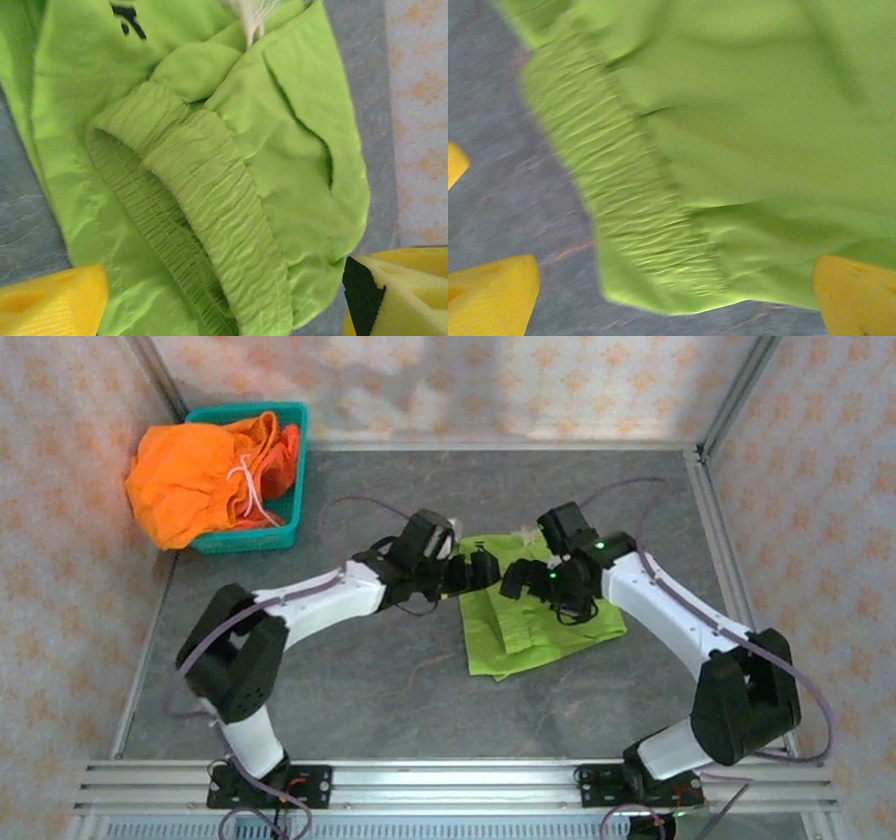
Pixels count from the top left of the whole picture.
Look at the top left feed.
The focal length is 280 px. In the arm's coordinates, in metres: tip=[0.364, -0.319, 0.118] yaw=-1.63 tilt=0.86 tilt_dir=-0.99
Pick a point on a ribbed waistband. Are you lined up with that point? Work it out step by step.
Ribbed waistband: at (210, 189)
Where the gripper would land, going straight down: (119, 230)
Gap right in the picture ≈ 0.024 m
Gap up in the picture ≈ 0.025 m
Picture right, in the arm's axes = (cos(yaw), sin(yaw)) = (cos(-1.63), sin(-1.63)) = (-0.059, -0.998)
Picture up, in the arm's axes = (-sin(yaw), cos(yaw)) = (0.998, -0.059)
Move = gap right * picture right + gap up * picture up = 0.024 * (-0.059, -0.998) + 0.025 * (0.998, -0.059) = (0.024, -0.025) m
New position = tip + move = (0.364, -0.319) + (0.024, -0.025) = (0.388, -0.344) m
Distance to move = sqrt(0.024^2 + (-0.025)^2) = 0.035 m
Lined up (within 0.02 m)? 0.035 >= 0.02, so no
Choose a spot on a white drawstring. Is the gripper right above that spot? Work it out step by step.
White drawstring: at (253, 17)
Where the gripper would land, going straight down: (119, 230)
Gap right in the picture ≈ 0.094 m
Gap up in the picture ≈ 0.152 m
Picture right, in the arm's axes = (cos(yaw), sin(yaw)) = (cos(-1.63), sin(-1.63)) = (-0.059, -0.998)
Picture up, in the arm's axes = (-sin(yaw), cos(yaw)) = (0.998, -0.059)
Move = gap right * picture right + gap up * picture up = 0.094 * (-0.059, -0.998) + 0.152 * (0.998, -0.059) = (0.146, -0.103) m
New position = tip + move = (0.364, -0.319) + (0.146, -0.103) = (0.510, -0.422) m
Distance to move = sqrt(0.146^2 + (-0.103)^2) = 0.179 m
Lined up (within 0.02 m)? 0.179 >= 0.02, so no
